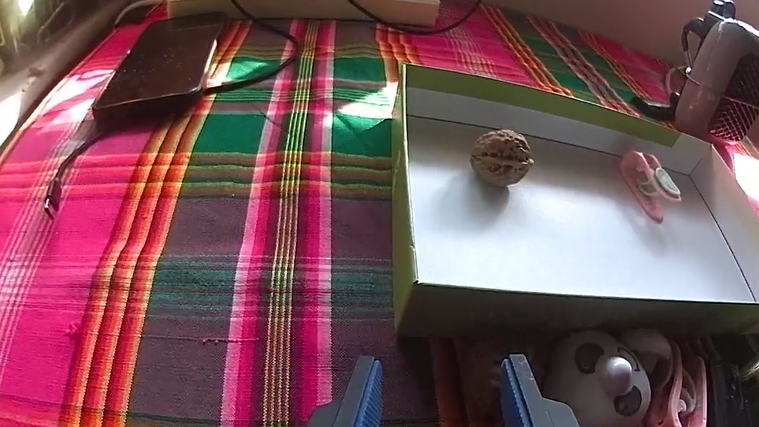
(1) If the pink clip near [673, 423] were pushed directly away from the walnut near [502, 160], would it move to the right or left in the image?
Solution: right
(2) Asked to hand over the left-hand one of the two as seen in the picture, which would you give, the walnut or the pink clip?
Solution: the walnut
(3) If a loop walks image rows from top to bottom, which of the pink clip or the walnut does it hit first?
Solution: the walnut
